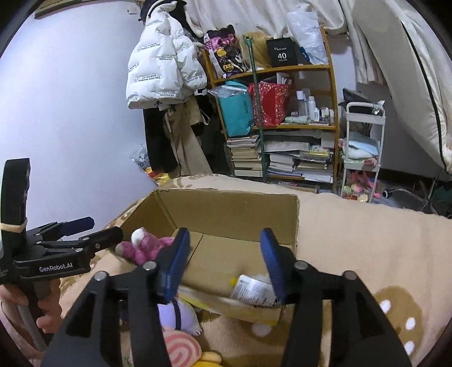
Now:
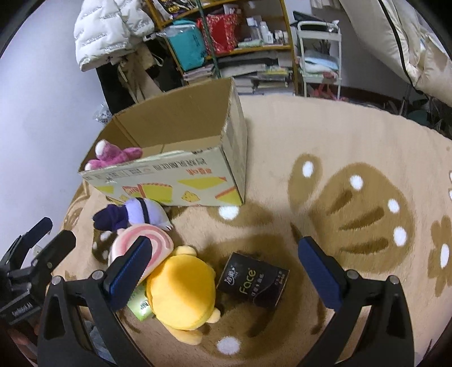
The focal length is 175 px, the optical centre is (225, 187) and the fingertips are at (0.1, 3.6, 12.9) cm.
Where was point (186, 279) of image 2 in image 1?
out of view
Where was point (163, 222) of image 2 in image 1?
[193, 326]
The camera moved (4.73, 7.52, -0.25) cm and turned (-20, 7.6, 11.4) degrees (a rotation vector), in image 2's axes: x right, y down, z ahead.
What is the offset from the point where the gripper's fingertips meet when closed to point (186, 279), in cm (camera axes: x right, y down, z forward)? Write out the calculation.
Match in image 1: out of view, so can't triangulate
Depth ~ 16.1 cm
Right of the camera ~ -4.0 cm
Down from the camera ~ 9.6 cm
From the fingertips = (right, down, depth) - fingertips = (-4.0, 9.6, 16.1) - (0.1, 3.6, 12.9) = (-4.1, 6.0, 3.2) cm
Would closing now pinch that exact spot? no
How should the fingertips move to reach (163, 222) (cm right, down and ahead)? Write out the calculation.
Match in image 1: (193, 326)
Lens distortion: too large to triangulate
Depth ~ 22.6 cm
Right of the camera ~ -8.5 cm
Down from the camera ~ 4.8 cm
From the fingertips = (right, down, depth) - fingertips = (-8.5, 4.8, 22.6) - (0.1, 3.6, 12.9) = (-8.6, 1.2, 9.7) cm
Would closing now pinch that exact spot? no
